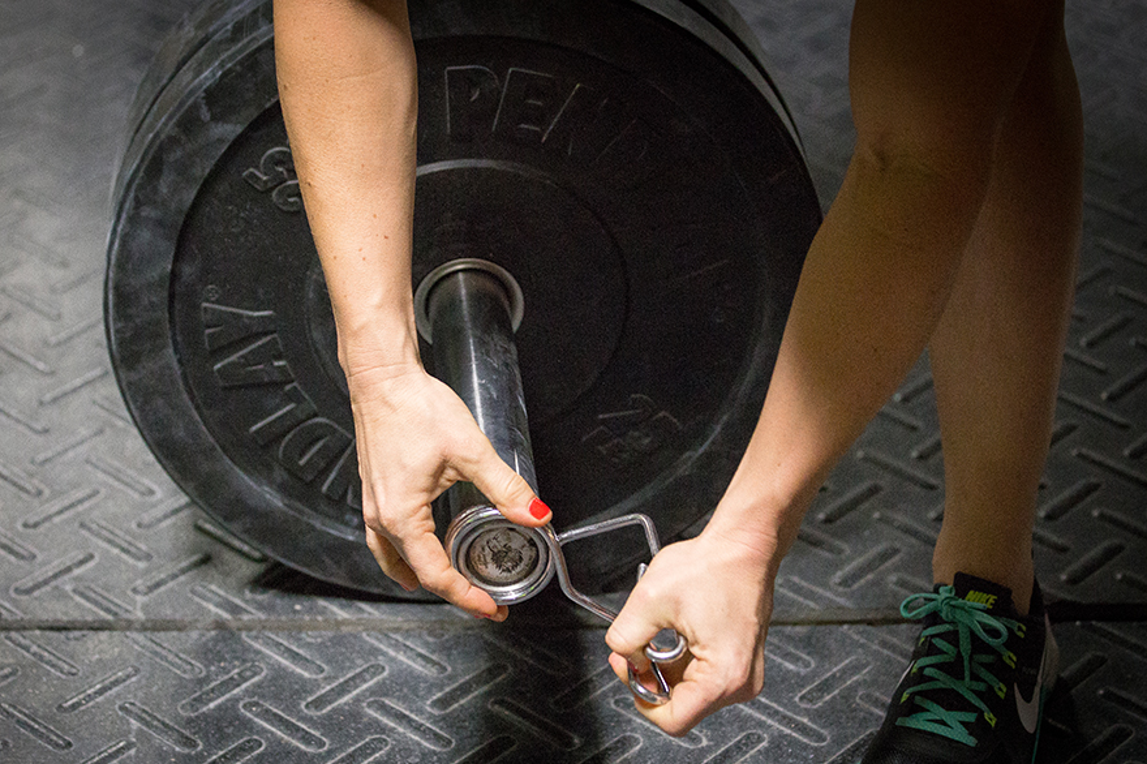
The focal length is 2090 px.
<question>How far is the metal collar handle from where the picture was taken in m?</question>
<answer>1.14</answer>
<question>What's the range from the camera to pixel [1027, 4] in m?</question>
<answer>1.00</answer>
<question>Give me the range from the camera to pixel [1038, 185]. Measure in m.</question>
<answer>1.21</answer>
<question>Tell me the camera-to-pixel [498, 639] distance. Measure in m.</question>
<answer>1.45</answer>
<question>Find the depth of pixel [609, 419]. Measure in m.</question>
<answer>1.42</answer>
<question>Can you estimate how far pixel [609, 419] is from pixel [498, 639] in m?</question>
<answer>0.17</answer>
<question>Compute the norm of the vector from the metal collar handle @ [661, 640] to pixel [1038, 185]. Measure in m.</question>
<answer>0.35</answer>
